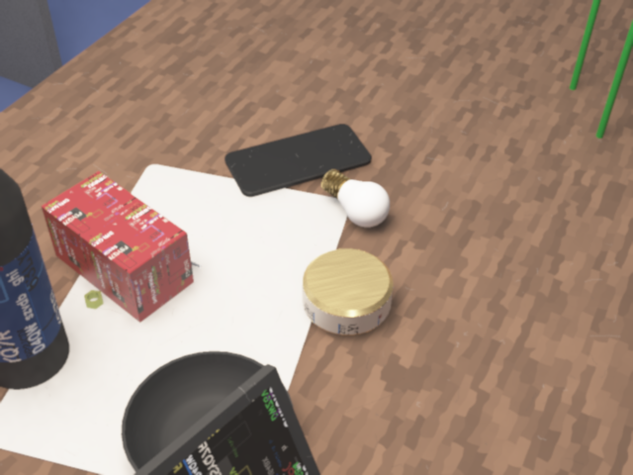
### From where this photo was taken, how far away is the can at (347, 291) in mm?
around 773mm

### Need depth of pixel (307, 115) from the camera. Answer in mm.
around 1019mm

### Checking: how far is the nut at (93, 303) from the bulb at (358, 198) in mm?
around 279mm

